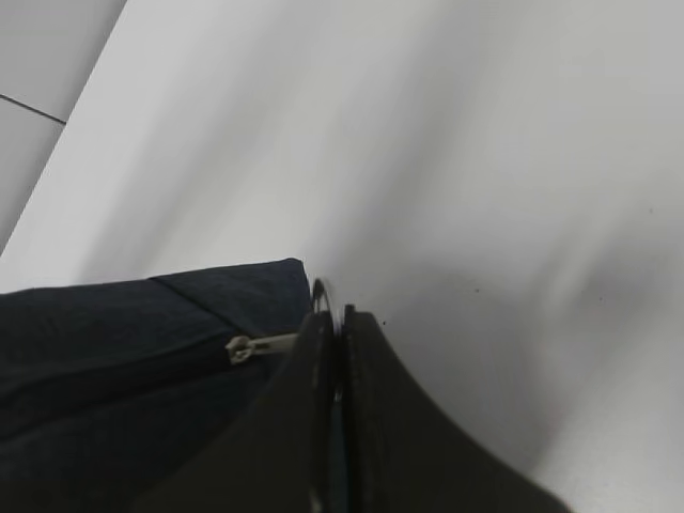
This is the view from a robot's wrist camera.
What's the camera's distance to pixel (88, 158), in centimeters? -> 58.5
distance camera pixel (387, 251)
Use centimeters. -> 26.9
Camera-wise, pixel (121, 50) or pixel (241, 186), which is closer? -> pixel (241, 186)
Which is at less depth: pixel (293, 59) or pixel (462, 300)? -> pixel (462, 300)
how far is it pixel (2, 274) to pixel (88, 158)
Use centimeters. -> 20.6
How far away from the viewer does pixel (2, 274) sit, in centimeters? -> 65.6
